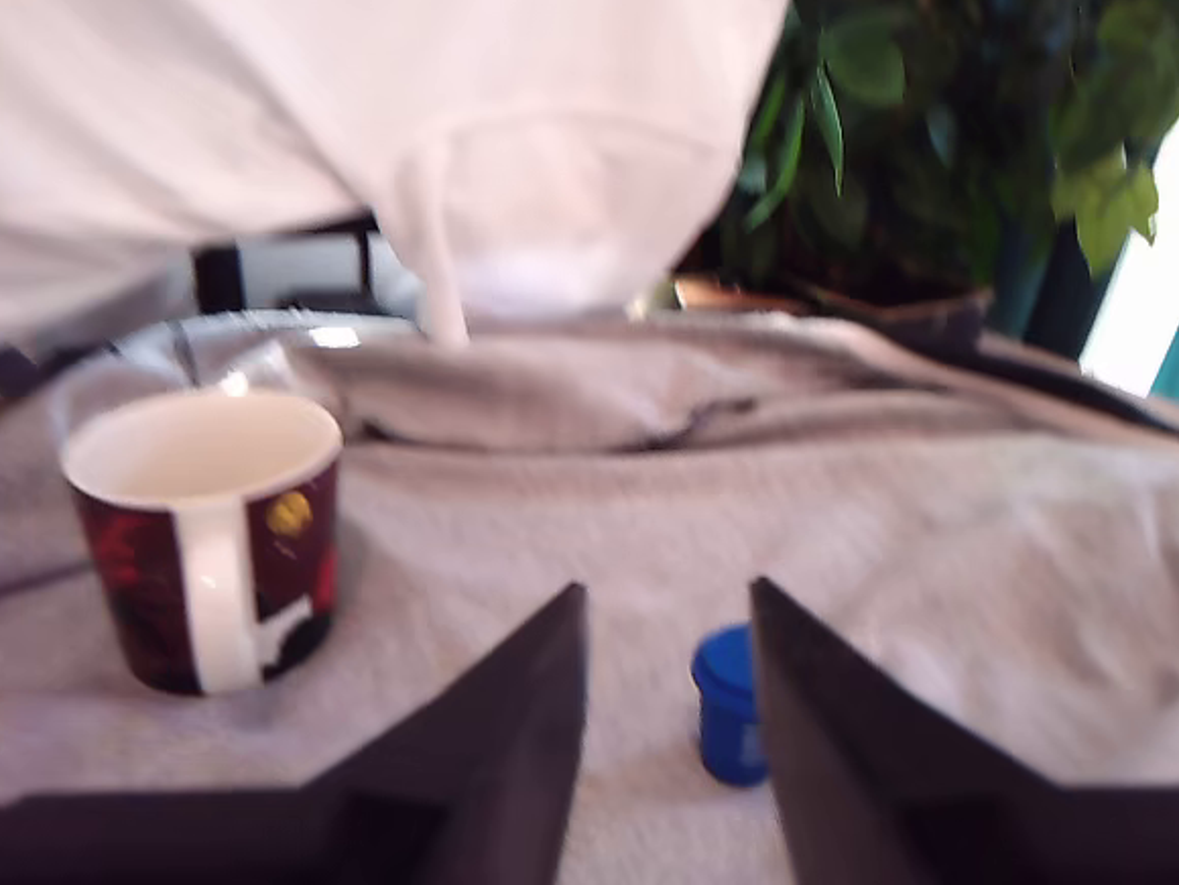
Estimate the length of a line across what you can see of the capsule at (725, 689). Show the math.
Actual size ≈ 4.7 cm
Edge pixels: (718, 631), (737, 786)
Size in pixels = sqrt((737 - 718)^2 + (786 - 631)^2) = 156 px
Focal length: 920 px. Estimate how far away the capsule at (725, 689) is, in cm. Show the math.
Distance from the camera = focal length * actual size / size in pixels = 920 * 4.7 / 156 = 27.7 cm
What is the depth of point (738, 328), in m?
0.528
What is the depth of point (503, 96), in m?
0.436
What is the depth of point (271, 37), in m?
0.383
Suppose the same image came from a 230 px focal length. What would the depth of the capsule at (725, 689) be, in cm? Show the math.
Distance from the camera = focal length * actual size / size in pixels = 230 * 4.7 / 156 = 6.9 cm
